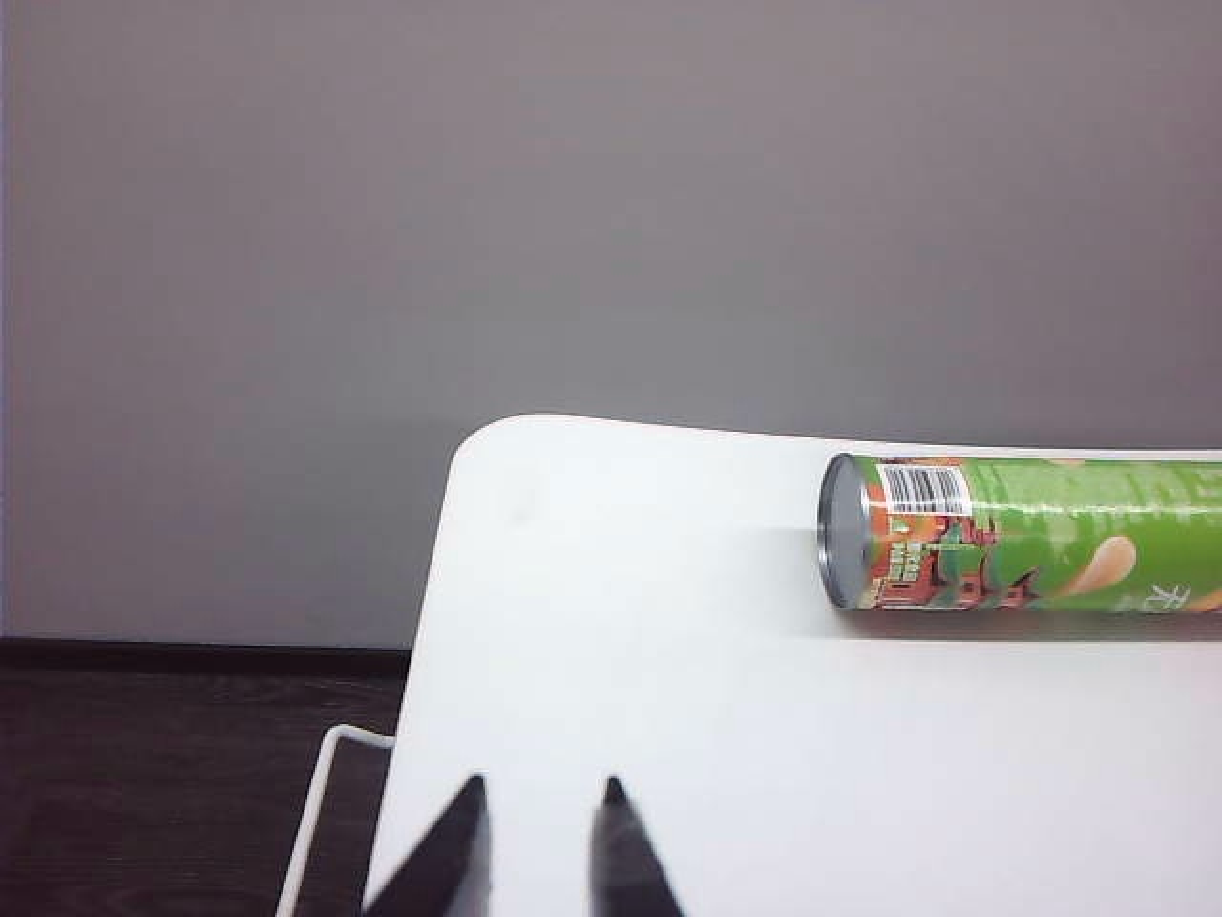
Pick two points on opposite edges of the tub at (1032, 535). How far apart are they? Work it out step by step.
Real span ≈ 6.0 cm
Opposite edges: (1018, 608), (1020, 459)
Span in the image = sqrt((1020 - 1018)^2 + (608 - 459)^2) = 149 px
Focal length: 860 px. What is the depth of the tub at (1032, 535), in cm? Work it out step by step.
Distance from the camera = focal length * real span / span in the image = 860 * 6.0 / 149 = 34.6 cm
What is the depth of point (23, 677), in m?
1.23
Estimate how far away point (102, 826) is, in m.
1.08
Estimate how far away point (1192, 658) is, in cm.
37.7
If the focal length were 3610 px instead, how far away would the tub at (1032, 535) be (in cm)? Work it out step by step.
Distance from the camera = focal length * real span / span in the image = 3610 * 6.0 / 149 = 145.4 cm
